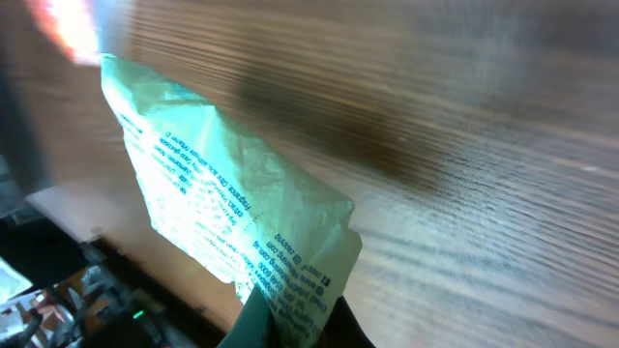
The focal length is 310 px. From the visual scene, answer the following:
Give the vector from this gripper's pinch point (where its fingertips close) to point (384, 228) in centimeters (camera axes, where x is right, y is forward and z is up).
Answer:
(3.8, 5.8, 0.8)

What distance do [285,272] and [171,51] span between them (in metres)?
0.171

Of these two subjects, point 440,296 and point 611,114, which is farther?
point 440,296

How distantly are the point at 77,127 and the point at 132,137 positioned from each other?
278mm

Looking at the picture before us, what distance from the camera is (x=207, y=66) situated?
177 millimetres

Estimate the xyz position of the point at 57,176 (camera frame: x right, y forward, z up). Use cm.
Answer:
(-33.4, 41.6, -0.5)

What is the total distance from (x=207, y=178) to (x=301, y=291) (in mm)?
39

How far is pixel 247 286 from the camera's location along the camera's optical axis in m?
0.084

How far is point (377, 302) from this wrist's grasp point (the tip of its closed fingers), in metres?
0.096

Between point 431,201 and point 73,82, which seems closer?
point 431,201

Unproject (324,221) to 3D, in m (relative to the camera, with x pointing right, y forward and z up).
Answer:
(0.004, 0.077, -0.012)

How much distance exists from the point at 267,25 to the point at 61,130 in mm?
323

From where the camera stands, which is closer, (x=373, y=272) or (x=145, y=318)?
(x=373, y=272)

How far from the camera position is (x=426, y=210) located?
5.38 inches

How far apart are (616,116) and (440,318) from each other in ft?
0.367

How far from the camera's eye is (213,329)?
1.028 ft

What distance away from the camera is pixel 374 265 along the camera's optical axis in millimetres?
165

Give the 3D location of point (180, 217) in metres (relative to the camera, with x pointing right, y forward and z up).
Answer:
(-0.040, 0.099, -0.014)

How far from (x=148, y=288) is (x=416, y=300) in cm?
30.3

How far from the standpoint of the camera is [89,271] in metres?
0.389

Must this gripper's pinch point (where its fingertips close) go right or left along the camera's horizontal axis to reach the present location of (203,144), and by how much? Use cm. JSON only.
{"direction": "left", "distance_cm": 2.9}

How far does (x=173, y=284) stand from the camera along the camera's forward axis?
1.092 feet

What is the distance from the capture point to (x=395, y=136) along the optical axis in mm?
132

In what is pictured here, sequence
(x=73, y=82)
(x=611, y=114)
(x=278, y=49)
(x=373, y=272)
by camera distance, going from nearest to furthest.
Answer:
(x=611, y=114)
(x=278, y=49)
(x=373, y=272)
(x=73, y=82)

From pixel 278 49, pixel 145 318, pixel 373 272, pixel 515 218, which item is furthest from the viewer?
pixel 145 318

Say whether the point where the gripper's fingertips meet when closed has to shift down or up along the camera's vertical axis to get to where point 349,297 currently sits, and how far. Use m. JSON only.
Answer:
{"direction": "down", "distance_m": 0.039}

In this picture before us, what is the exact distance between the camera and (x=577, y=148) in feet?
0.325
